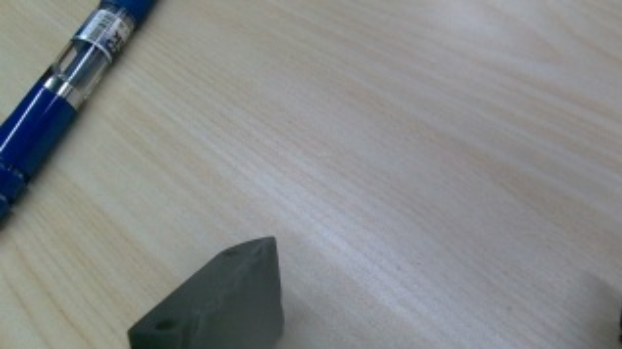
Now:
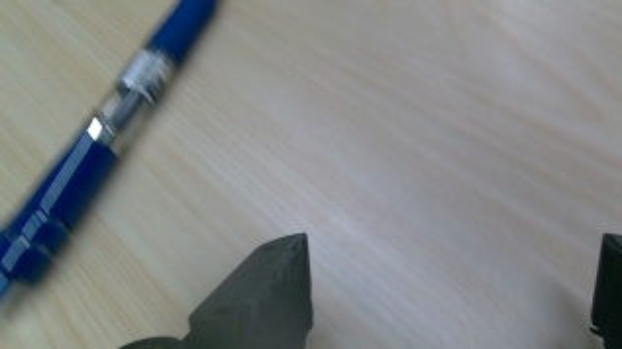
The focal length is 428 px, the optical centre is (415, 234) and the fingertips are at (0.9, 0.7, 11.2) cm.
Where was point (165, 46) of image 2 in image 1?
[124, 6]
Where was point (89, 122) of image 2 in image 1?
[46, 79]
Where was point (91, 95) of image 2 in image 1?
[47, 53]
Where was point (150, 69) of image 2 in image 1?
[106, 25]
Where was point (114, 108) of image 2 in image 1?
[70, 63]
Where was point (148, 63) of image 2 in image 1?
[104, 20]
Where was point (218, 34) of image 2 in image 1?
out of view
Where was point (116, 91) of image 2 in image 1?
[73, 48]
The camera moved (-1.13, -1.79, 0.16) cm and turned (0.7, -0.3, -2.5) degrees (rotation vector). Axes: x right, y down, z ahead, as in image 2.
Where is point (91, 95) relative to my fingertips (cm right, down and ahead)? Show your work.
Same point in image 1: (47, 53)
Lens distortion: small
Without the rotation = (47, 53) rotated by (-0.7, 0.3, 2.5) degrees = (61, 44)
Disparity in y = 44 − 95 = -51 px
Pixels from centre = 44 − 234 = -190 px
Depth = (focal length × move down − pixels from centre × move ahead) / disparity = (428 × (-1.79) − (-190) × 0.16) / (-51) = (-766.12 − (-30.4)) / (-51) = -735.72 / (-51) = 14.4 cm
Right of the camera ≈ -11.0 cm
Down from the camera ≈ -4.8 cm
From the fingertips = (right, down, depth) − fingertips = (-11.0, -4.8, 14.4) − (0.9, 0.7, 11.2) = (-11.9, -5.5, 3.2) cm
Is that point where the fingertips would close? no
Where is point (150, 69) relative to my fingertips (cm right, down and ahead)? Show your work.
Same point in image 1: (106, 25)
Lens distortion: small
Without the rotation = (106, 25) rotated by (-0.7, 0.3, 2.5) degrees = (120, 19)
Disparity in y = 19 − 69 = -50 px
Pixels from centre = 19 − 234 = -215 px
Depth = (focal length × move down − pixels from centre × move ahead) / disparity = (428 × (-1.79) − (-215) × 0.16) / (-50) = (-766.12 − (-34.4)) / (-50) = -731.72 / (-50) = 14.6 cm
Right of the camera = (x − centre x) × depth / focal length = (150 − 415) × 14.6 / 428 = -9.0 cm
Down from the camera = (y − centre y) × depth / focal length = (69 − 234) × 14.6 / 428 = -5.6 cm
From the fingertips = (right, down, depth) − fingertips = (-9.0, -5.6, 14.6) − (0.9, 0.7, 11.2) = (-9.9, -6.3, 3.4) cm
Is that point where the fingertips would close? no
